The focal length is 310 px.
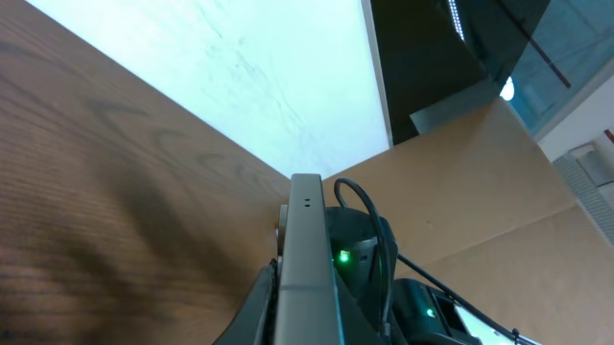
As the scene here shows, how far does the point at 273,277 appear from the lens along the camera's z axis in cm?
8.5

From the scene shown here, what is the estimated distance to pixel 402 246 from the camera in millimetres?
1034

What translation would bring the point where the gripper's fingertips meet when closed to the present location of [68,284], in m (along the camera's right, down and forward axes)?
(-0.194, 0.056, 0.154)

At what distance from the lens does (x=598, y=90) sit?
6.307 feet

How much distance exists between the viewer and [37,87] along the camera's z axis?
11.82 inches

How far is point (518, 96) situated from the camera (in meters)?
3.061

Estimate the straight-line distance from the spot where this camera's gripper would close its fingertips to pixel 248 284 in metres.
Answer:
0.460

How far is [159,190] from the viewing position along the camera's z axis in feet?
1.335

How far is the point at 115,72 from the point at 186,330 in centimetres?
34.9

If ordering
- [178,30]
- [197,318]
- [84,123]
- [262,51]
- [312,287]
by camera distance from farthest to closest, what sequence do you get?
[262,51], [178,30], [197,318], [84,123], [312,287]

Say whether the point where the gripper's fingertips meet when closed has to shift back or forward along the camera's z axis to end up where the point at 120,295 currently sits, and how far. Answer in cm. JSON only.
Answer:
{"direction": "forward", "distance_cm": 19.3}

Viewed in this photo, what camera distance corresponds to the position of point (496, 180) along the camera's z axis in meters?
0.991

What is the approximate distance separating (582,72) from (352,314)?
3225 millimetres

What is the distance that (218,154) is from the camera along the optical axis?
24.52 inches

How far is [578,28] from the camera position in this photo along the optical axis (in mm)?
2447

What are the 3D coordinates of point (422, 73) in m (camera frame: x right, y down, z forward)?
(0.299, -0.264, 0.824)

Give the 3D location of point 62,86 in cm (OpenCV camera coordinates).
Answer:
(-26.4, -9.2, 33.0)

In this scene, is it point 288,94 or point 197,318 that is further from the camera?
point 288,94

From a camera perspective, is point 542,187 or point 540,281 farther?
point 542,187

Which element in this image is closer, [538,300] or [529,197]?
[538,300]

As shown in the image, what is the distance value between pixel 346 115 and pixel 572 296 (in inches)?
31.37

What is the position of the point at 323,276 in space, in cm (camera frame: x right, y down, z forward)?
(0.4, 2.6, 7.9)

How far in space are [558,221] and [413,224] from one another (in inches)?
16.12

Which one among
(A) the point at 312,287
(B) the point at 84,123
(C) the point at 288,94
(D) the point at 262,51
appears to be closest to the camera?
(A) the point at 312,287

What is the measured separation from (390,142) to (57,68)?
96.1 centimetres

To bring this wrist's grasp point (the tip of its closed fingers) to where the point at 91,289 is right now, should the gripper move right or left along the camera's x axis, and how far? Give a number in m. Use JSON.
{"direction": "left", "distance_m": 0.186}

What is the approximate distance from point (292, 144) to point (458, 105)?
644mm
